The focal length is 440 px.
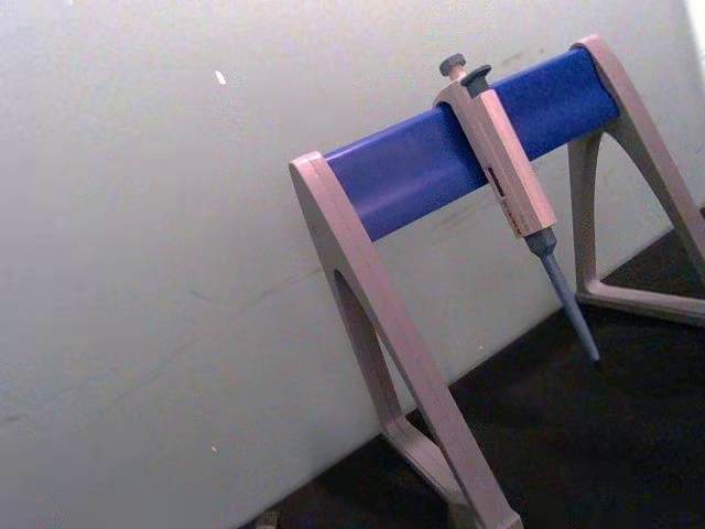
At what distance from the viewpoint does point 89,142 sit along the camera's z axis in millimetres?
318

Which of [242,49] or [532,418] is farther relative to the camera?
[242,49]

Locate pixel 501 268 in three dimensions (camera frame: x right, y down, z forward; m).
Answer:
(0.153, 0.011, 0.451)

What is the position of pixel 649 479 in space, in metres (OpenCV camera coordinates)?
(0.146, 0.110, 0.213)

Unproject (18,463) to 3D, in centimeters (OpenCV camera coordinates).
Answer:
(-25.4, 15.5, 32.6)

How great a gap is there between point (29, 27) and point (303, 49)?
19.4cm

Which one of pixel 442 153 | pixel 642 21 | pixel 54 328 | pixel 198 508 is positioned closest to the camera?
pixel 442 153

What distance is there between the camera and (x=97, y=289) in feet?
1.086

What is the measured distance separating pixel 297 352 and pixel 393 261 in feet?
0.395

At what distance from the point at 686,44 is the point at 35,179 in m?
0.686

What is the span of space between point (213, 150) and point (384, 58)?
173 mm

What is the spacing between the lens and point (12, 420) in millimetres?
321

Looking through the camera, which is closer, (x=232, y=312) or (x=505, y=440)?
(x=505, y=440)

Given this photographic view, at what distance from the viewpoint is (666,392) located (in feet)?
0.832

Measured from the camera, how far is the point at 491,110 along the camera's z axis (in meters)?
0.210

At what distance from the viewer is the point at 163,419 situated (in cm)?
35.8

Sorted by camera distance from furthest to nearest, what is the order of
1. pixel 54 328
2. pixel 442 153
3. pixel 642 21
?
pixel 642 21 > pixel 54 328 > pixel 442 153

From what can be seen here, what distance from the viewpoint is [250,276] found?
0.369 metres

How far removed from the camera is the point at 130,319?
1.120 feet

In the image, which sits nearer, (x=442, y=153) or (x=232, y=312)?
(x=442, y=153)

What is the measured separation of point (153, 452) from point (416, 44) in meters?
0.424

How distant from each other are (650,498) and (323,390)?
0.853ft

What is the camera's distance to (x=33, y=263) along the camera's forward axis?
315 millimetres
